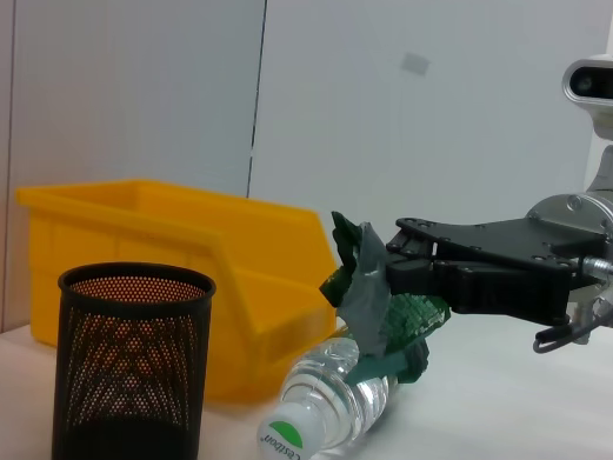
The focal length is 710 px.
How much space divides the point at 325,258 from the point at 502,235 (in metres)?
0.235

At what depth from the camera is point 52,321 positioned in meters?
0.549

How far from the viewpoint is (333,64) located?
867 mm

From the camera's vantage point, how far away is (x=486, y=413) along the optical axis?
525mm

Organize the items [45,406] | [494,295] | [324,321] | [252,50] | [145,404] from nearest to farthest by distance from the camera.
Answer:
[494,295], [145,404], [45,406], [324,321], [252,50]

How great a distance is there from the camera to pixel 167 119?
73.5cm

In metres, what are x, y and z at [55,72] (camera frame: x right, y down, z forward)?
(-0.203, -0.128, 0.582)

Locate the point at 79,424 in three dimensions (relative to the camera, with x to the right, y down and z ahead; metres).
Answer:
(-0.114, 0.098, 0.365)

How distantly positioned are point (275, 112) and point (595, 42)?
14.76 inches

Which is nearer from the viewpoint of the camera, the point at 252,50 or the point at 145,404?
the point at 145,404

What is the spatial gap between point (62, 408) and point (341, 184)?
566 millimetres

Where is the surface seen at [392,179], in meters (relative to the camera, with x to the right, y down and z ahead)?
(0.104, -0.061, 0.867)

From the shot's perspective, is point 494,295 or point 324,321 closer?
point 494,295

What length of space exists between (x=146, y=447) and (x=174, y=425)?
0.018 metres

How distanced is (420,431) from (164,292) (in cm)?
19.7

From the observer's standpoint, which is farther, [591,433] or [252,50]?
[252,50]

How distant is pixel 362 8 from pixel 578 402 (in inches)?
19.88

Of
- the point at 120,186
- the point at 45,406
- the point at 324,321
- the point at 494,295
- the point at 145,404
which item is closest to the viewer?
the point at 494,295

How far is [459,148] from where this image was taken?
0.835 m

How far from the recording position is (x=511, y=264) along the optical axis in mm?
322

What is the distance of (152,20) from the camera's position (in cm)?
68.3

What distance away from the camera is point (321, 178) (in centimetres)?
89.7

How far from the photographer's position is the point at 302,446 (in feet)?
1.245
